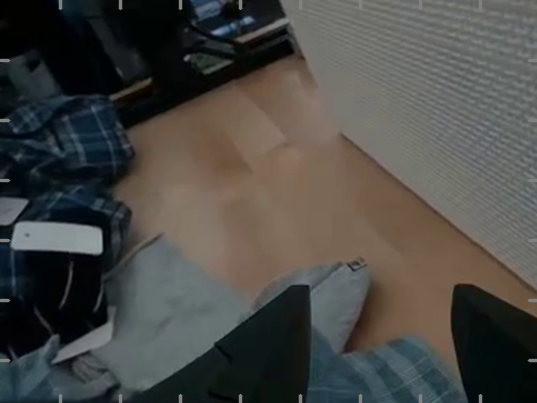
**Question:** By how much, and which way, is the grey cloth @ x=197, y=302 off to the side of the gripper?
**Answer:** 0.095 meters to the left

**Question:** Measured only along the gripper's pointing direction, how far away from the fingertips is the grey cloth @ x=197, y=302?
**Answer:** 0.168 meters

